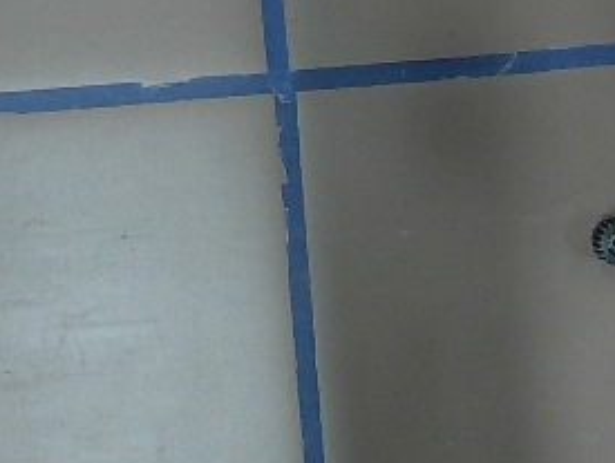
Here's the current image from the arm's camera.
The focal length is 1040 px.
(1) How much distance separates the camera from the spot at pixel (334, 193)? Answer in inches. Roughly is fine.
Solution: 19 in
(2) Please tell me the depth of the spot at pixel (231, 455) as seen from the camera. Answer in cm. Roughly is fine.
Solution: 50 cm
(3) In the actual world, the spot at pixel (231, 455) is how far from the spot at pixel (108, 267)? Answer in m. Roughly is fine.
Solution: 0.11 m
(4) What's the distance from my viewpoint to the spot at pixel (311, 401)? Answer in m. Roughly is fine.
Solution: 0.49 m
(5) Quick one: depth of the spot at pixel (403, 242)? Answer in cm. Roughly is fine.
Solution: 48 cm
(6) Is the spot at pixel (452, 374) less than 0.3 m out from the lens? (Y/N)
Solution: N
